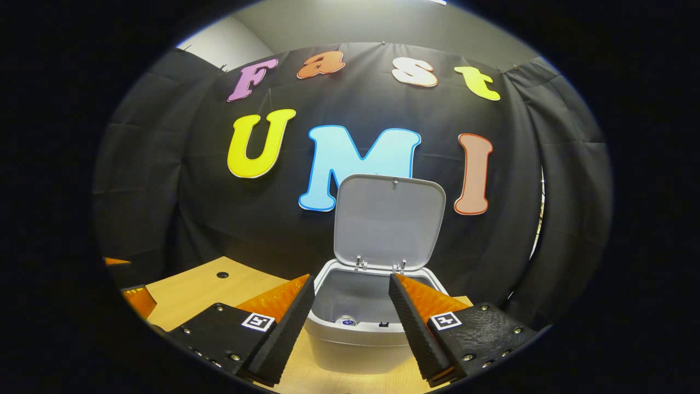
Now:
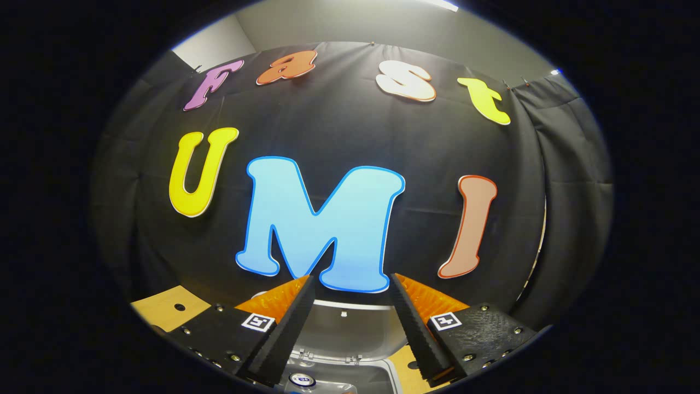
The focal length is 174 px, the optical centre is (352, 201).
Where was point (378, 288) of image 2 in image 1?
hidden
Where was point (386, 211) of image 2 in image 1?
[410, 155]
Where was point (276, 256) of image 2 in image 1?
[334, 193]
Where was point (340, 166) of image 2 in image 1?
[376, 129]
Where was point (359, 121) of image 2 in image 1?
[385, 102]
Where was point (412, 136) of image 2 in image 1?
[422, 110]
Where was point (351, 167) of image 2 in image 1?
[383, 129]
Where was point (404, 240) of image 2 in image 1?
[425, 177]
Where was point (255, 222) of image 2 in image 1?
[317, 170]
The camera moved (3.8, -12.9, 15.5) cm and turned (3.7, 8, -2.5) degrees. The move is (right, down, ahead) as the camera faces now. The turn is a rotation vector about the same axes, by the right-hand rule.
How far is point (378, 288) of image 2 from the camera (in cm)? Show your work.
In image 1: hidden, so can't triangulate
Estimated depth ≈ 31.8 cm
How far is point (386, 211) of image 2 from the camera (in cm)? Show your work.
In image 1: (410, 155)
Lens distortion: too large to triangulate
Estimated depth ≈ 32.7 cm
